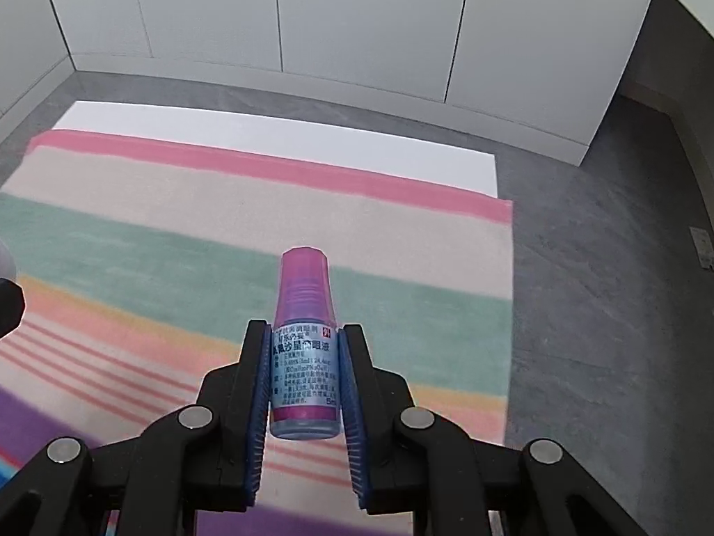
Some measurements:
Would a person facing the camera need to reach to their right to get the striped cloth at column 147, row 250?

Yes.

Would the horizontal pixel coordinate of the centre be smaller than that of the striped cloth at column 147, row 250?

No.

